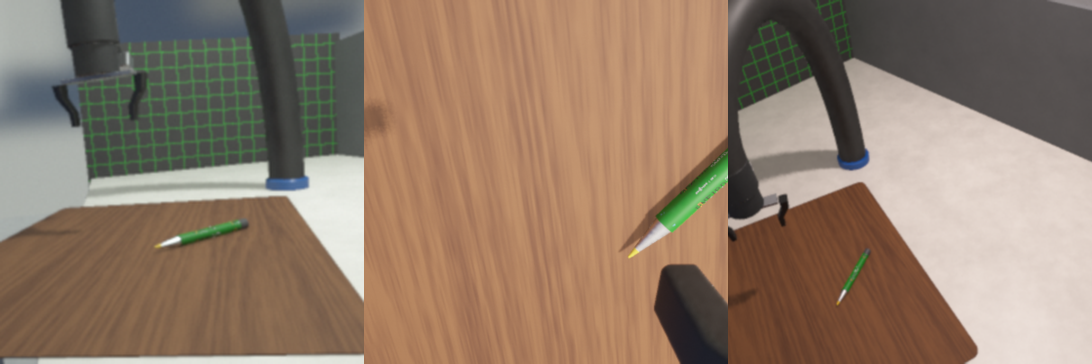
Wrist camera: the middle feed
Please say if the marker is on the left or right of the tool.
right
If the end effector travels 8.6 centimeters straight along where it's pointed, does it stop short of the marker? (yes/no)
yes
